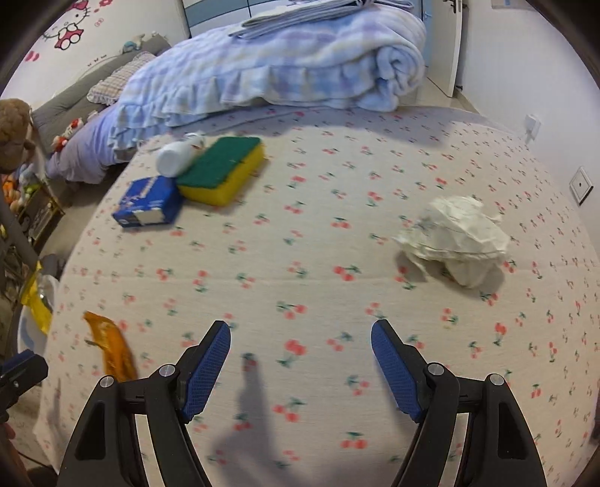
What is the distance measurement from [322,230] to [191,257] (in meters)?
0.112

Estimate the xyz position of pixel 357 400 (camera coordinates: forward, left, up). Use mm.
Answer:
(114, -32, -79)

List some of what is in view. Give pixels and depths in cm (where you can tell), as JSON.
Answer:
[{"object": "rolled blue blanket", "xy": [300, 63]}, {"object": "green-and-yellow sponge", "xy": [221, 172], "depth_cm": 19.1}, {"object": "crumpled white paper", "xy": [455, 236], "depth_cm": 12.1}, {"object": "white bottle", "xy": [178, 155], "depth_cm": 18.2}, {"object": "blue box", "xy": [150, 203], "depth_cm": 19.1}, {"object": "cherry-print bed sheet", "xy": [318, 232], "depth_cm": 17.9}]

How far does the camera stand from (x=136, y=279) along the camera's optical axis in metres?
0.174

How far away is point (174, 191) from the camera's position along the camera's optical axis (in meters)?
0.200

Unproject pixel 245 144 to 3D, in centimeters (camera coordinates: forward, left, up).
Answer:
(21.2, 5.8, 12.3)

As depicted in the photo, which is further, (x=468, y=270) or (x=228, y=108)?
(x=228, y=108)

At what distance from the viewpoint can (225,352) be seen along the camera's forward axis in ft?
0.347

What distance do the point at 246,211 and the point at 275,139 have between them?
131 millimetres

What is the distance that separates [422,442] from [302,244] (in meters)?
0.150

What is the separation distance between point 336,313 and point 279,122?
0.932ft

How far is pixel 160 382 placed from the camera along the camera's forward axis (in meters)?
0.063

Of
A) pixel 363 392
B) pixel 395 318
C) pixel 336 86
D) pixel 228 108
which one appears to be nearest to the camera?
pixel 363 392

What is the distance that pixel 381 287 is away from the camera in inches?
5.87

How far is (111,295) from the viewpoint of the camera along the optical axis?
0.168 meters

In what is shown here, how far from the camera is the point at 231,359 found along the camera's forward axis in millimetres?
134

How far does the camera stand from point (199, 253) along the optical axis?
0.181 metres

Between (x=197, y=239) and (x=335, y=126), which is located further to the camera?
(x=335, y=126)
